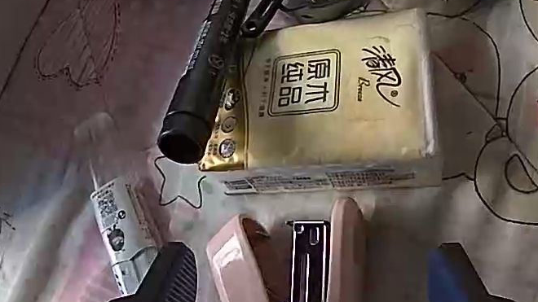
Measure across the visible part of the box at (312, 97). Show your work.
Actual size ≈ 5.5 cm
Opposite edges: (305, 24), (322, 188)
Apparent size = √((322 − 305)² + (188 − 24)²) = 165 px
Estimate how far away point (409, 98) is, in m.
0.144
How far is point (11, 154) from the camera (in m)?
0.218
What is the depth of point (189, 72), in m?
0.147
